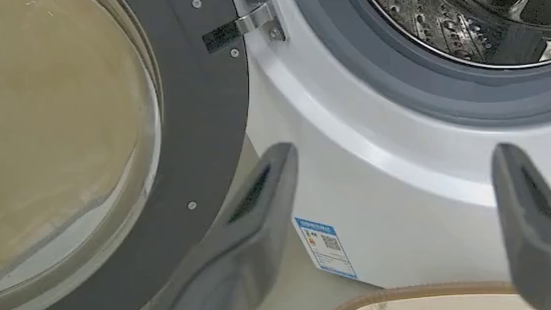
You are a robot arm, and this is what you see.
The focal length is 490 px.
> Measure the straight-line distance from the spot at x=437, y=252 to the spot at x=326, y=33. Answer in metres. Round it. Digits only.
0.27
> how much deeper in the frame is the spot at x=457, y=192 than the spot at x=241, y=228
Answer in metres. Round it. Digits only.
0.37
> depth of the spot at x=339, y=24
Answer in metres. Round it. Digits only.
0.45
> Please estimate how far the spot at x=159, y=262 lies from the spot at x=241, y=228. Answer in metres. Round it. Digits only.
0.42
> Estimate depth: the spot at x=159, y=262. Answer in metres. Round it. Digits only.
0.49
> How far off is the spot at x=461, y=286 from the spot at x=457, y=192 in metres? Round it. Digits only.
0.10
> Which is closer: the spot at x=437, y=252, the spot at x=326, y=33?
spot at x=326, y=33
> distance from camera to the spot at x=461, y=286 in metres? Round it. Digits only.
0.47
